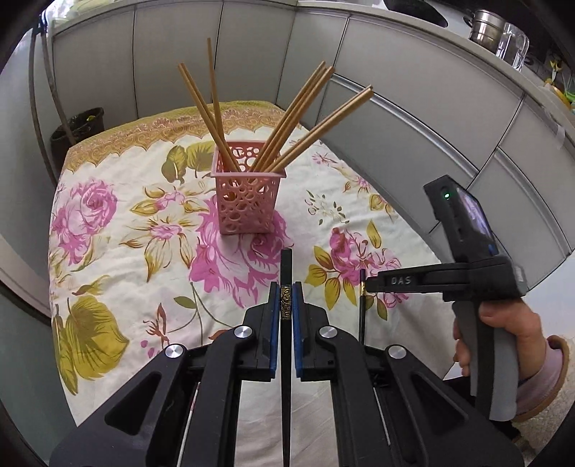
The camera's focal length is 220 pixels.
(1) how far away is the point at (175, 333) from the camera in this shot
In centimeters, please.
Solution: 19.2 centimeters
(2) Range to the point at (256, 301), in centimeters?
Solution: 23.7 centimeters
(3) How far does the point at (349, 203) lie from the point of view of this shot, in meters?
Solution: 0.367 meters
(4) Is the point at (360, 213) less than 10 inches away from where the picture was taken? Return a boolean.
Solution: false
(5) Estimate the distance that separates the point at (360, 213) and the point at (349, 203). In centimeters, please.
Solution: 2.5 centimeters
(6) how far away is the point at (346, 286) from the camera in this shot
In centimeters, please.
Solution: 26.9 centimeters
